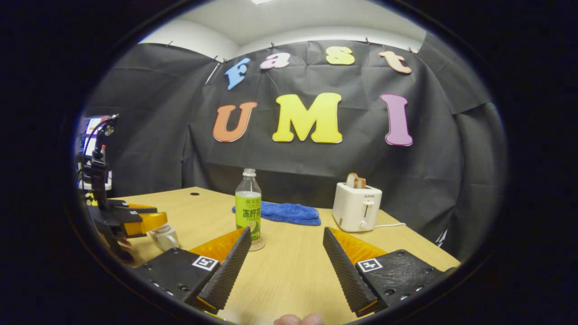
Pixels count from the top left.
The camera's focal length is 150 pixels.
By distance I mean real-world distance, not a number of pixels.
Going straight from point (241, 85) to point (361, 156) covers 102.0 cm.
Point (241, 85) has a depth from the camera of 91.3 cm.
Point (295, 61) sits 79.7 cm from the camera.
